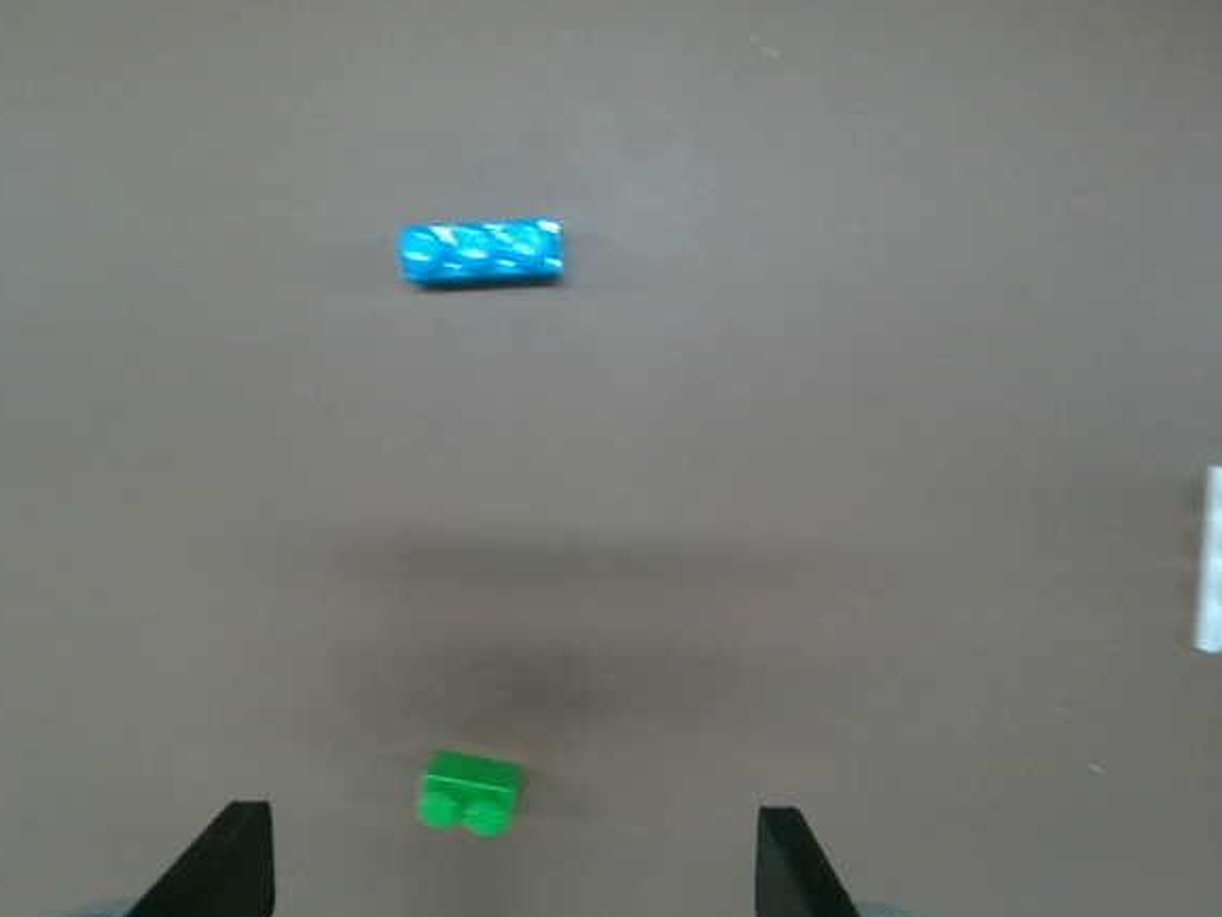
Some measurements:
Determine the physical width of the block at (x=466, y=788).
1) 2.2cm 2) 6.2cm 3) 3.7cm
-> 2
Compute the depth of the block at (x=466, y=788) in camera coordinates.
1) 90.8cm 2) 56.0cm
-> 2
